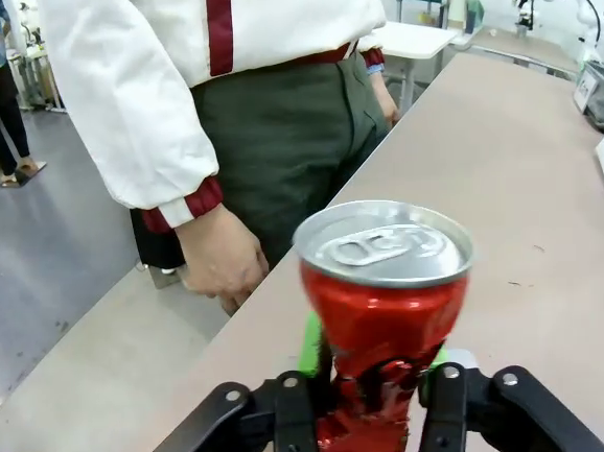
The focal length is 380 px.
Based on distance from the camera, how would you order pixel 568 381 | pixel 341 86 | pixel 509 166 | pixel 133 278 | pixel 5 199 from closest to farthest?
1. pixel 568 381
2. pixel 509 166
3. pixel 341 86
4. pixel 133 278
5. pixel 5 199

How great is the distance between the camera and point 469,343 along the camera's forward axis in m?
0.214

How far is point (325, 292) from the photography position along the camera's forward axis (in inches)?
3.76

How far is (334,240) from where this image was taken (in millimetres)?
109

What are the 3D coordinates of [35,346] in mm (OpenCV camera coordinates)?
(-1032, 457, 1152)

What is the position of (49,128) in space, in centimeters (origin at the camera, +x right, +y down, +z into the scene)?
(-233.0, -90.7, 287.8)

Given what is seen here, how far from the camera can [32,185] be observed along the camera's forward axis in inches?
83.91

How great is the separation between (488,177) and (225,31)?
1.029 feet

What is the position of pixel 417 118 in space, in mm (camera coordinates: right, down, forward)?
(155, -146, 482)

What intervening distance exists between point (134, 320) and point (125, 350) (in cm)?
12.9

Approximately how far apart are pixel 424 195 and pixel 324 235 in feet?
0.836

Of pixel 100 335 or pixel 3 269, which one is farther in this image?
pixel 3 269

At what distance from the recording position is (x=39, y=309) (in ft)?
4.242

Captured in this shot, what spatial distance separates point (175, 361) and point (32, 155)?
2.475m

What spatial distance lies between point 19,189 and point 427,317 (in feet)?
9.360

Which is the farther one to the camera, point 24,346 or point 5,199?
point 5,199

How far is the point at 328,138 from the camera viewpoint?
20.16 inches

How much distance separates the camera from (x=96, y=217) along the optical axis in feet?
5.872

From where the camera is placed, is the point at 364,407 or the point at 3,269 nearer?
the point at 364,407

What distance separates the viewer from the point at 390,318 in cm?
9.0

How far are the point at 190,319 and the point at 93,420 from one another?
492 mm

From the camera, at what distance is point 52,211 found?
6.136ft

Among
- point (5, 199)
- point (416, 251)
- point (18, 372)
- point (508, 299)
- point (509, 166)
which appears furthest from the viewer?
point (5, 199)
